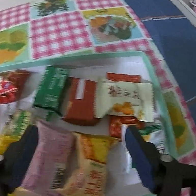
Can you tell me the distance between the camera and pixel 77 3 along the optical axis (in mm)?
351

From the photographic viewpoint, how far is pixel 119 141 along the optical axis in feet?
0.735

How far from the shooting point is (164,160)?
0.246 feet

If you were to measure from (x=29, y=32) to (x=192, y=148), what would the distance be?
405mm

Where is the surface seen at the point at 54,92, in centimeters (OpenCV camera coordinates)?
(-6.4, -0.8, 22.6)

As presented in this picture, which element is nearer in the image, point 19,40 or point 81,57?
point 81,57

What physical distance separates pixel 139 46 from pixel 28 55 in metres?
0.227

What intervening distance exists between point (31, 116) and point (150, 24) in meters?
0.334

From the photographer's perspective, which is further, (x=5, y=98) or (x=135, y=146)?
(x=5, y=98)

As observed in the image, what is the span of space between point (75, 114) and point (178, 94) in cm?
19.3

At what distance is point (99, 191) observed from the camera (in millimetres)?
165

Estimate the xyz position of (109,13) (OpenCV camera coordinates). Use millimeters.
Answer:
(33, -205, 342)

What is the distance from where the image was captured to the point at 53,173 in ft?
0.568

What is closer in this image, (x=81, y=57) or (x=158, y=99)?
(x=158, y=99)

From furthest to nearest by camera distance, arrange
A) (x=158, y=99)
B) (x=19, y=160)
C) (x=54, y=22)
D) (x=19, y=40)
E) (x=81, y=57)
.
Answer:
(x=54, y=22) > (x=19, y=40) > (x=81, y=57) > (x=158, y=99) > (x=19, y=160)

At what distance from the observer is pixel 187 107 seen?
10.21 inches

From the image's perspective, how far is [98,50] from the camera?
297 mm

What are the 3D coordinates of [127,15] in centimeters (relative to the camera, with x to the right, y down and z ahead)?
(7.7, -19.8, 34.2)

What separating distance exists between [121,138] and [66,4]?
34.5 cm

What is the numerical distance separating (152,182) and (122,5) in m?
0.411

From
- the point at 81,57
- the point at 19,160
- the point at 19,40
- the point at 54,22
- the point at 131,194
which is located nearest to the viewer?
the point at 19,160

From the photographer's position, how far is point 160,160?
0.076 metres

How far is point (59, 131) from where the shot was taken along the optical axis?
0.196 m
